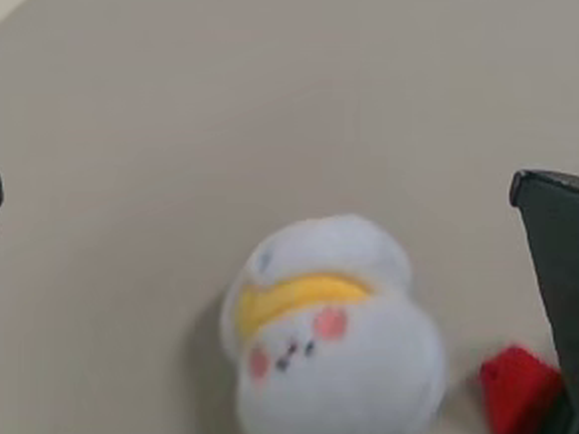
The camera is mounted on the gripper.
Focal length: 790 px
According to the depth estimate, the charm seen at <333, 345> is 20.9 cm from the camera.
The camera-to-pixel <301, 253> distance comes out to 23.5 cm.
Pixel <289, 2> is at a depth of 38.6 cm.
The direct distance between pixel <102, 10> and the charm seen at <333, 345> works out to 28.1 cm.
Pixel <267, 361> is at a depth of 21.2 cm.
